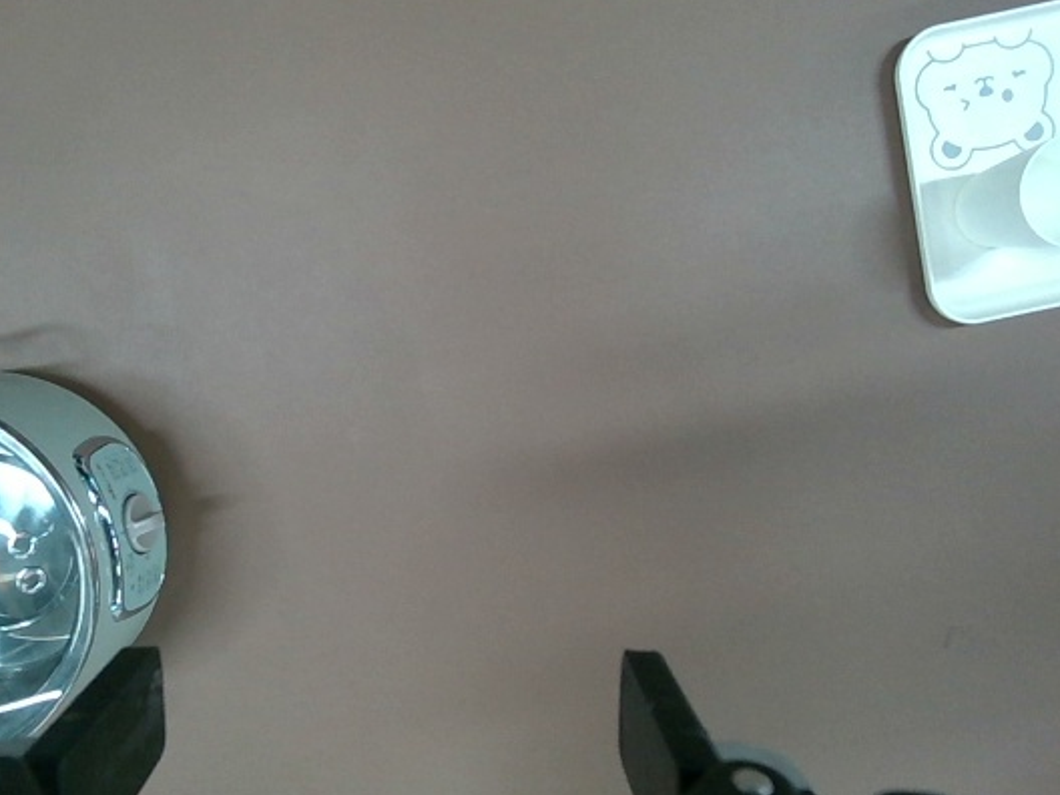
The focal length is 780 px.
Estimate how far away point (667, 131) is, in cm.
58.2
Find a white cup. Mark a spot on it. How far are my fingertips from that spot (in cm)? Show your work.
Where the fingertips would meet: pixel (391, 692), depth: about 16.4 cm
White cup: pixel (1020, 203), depth: about 54.5 cm
Forward = object depth - fingertip depth = 54.5 - 16.4 = 38.1 cm
Right of the fingertips: about 42.1 cm
Down from the fingertips: about -20.0 cm
Total distance = sqrt(forward^2 + right^2 + down^2) = sqrt(38.1^2 + 42.1^2 + (-20.0)^2) = 60.2 cm
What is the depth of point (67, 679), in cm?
47.9
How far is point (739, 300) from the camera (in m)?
0.59
